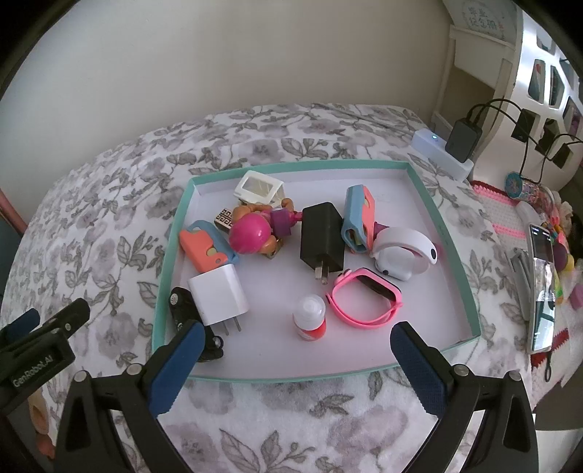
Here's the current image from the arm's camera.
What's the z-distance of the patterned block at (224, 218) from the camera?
approximately 23.4 centimeters
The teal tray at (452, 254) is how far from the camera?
approximately 19.1 centimeters
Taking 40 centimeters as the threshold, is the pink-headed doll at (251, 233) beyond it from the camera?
no
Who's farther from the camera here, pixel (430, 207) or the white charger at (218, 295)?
pixel (430, 207)
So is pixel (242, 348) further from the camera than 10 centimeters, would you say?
yes
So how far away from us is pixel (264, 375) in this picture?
approximately 17.0 centimeters
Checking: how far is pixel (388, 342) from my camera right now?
approximately 17.7 centimeters
